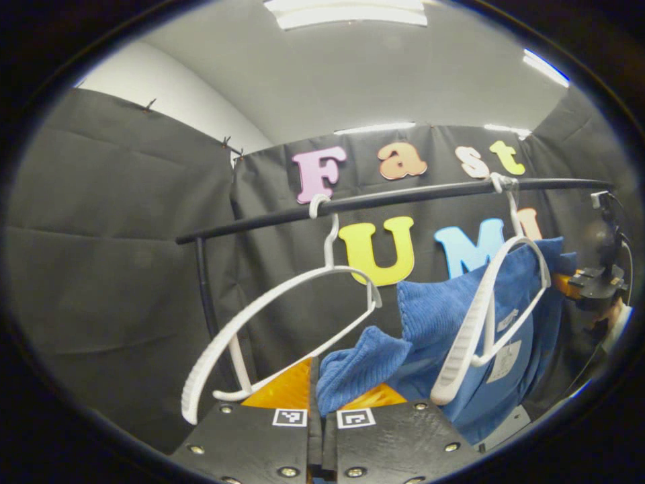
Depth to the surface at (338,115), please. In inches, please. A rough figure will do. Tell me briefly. Approximately 92 inches.
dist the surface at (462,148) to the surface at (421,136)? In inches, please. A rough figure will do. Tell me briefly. About 11 inches apart.
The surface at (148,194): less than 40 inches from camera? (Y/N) Y.
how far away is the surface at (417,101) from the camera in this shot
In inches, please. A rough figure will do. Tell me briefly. Looks like 74 inches.
